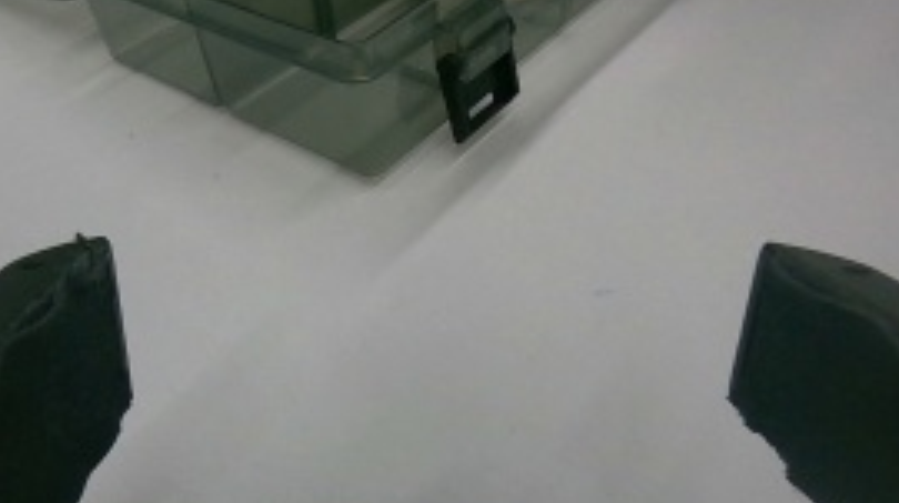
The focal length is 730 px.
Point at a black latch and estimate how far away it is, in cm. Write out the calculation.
Location: (474, 54)
Opposite edges: (473, 9), (480, 125)
Span in the image = sqrt((480 - 473)^2 + (125 - 9)^2) = 116 px
Actual span: about 3.1 cm
Distance from the camera = focal length * actual span / span in the image = 730 * 3.1 / 116 = 19.5 cm
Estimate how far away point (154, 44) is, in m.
0.23
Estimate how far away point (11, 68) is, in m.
0.26
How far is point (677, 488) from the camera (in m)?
0.13
